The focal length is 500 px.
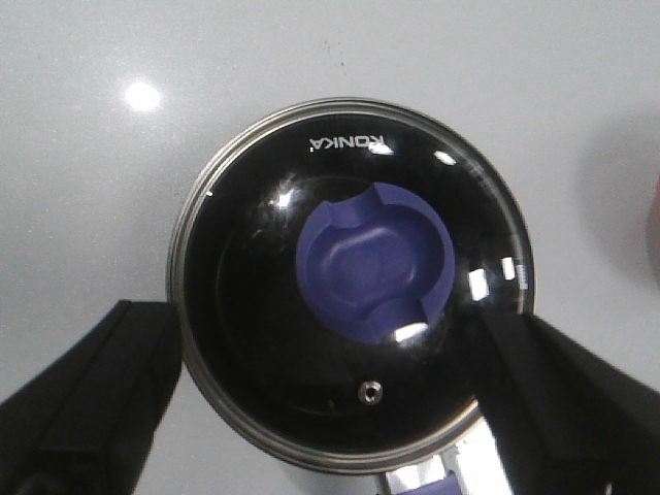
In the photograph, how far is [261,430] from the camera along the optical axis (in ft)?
0.73

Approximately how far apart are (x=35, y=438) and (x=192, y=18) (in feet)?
1.09

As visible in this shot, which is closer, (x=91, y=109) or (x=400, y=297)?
(x=400, y=297)

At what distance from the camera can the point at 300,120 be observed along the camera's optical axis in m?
0.25

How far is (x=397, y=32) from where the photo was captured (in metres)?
0.36

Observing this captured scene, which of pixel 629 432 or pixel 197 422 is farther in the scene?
pixel 197 422

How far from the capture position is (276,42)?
351mm

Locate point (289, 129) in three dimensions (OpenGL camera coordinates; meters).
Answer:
(-0.021, 0.047, -0.249)

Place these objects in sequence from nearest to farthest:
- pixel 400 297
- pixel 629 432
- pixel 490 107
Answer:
1. pixel 629 432
2. pixel 400 297
3. pixel 490 107

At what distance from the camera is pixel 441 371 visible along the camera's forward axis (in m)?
0.23

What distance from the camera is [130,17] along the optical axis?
347 millimetres

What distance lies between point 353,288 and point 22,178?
9.77 inches

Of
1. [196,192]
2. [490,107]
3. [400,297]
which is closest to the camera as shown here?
[400,297]

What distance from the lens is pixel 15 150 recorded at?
325mm

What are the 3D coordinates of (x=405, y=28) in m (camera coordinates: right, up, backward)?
(0.053, 0.139, -0.360)

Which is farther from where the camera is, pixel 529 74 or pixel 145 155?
pixel 529 74

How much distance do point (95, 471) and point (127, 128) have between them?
0.981ft

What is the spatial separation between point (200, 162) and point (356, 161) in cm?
13.5

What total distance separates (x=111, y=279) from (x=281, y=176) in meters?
0.15

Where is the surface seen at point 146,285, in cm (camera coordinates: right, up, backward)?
(-11.5, -3.8, -31.6)

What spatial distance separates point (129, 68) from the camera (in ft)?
1.12

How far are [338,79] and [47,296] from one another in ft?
0.76

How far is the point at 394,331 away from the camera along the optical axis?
18.7cm
